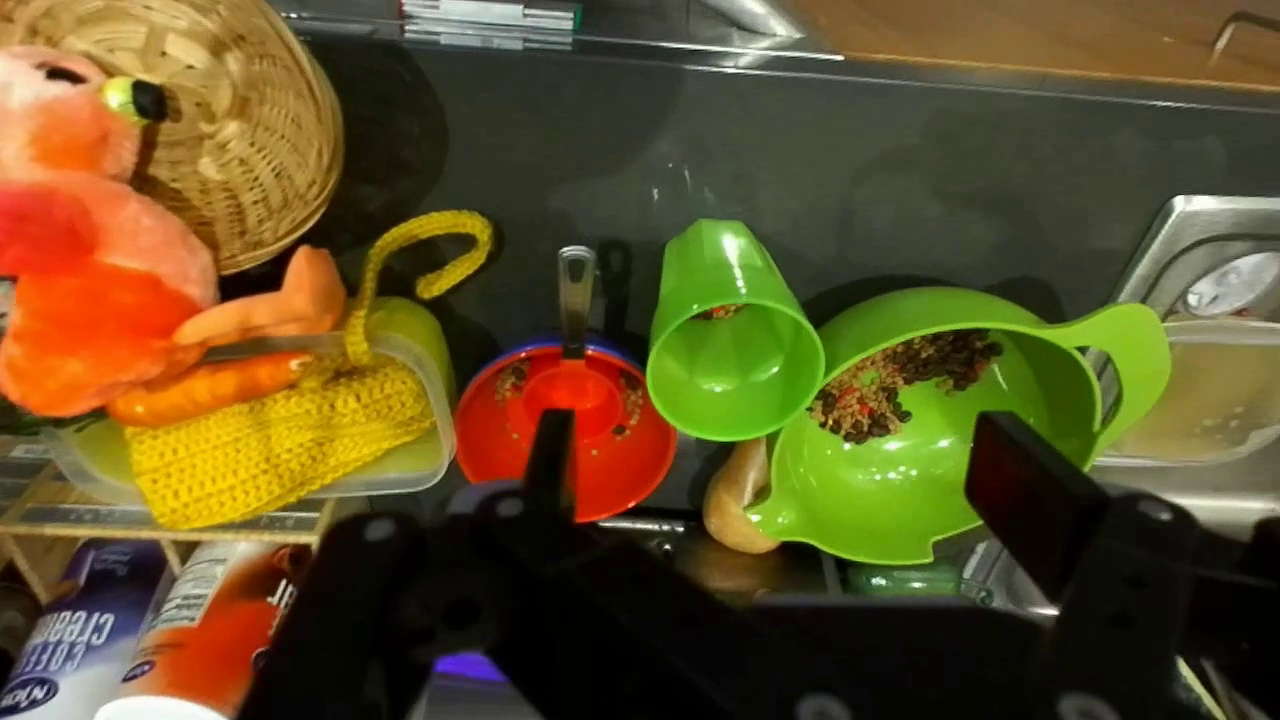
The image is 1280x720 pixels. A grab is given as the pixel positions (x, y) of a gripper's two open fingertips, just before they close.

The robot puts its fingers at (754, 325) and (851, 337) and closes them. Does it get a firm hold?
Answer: Yes

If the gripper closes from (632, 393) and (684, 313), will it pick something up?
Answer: No

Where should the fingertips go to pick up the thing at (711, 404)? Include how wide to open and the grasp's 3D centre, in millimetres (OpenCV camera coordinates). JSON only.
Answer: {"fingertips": [[632, 317], [813, 285]], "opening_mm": 90, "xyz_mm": [40, -29, 362]}

